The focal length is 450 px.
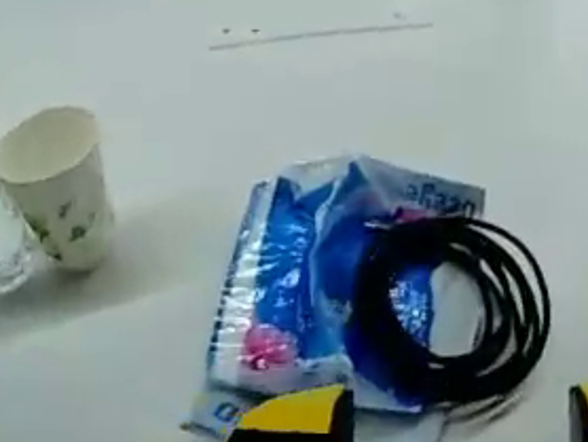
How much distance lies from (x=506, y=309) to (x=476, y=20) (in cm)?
50.4

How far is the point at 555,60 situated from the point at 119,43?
0.561m

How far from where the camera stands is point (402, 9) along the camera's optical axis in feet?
1.863

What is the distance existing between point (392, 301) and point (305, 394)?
0.418ft

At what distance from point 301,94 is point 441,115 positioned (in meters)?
0.131

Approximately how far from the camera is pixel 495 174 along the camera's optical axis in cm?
32.9

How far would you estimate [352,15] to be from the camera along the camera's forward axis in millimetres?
541

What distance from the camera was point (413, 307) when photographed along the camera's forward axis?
0.234 meters

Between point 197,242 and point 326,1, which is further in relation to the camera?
point 326,1

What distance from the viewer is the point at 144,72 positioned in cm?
43.3

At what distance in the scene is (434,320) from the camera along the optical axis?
23.6 cm

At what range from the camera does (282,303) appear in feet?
0.753

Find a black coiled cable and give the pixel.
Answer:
(447,307)

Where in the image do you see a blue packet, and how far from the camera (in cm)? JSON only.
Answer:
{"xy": [309, 303], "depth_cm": 20.9}

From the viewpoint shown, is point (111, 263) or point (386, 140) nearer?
point (111, 263)

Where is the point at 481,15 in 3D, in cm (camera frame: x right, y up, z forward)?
(26.2, 31.1, 57.7)

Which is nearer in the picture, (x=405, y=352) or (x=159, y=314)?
(x=405, y=352)

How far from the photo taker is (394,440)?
7.46 inches

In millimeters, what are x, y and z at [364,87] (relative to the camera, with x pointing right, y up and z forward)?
(64, 127, 412)
